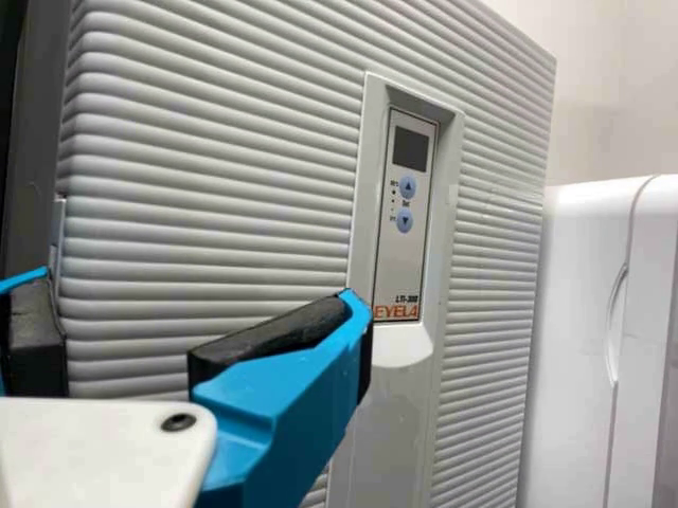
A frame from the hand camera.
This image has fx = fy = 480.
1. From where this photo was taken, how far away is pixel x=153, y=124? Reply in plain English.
13.5cm, roughly.
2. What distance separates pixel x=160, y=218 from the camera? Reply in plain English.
I'd say 13.9cm.
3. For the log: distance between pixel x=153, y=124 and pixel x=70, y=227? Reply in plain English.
Looks like 3.6cm.
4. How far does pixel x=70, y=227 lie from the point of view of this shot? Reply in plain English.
Its depth is about 12.6cm.
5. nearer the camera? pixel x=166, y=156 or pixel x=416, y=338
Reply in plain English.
Pixel x=166, y=156, by the look of it.
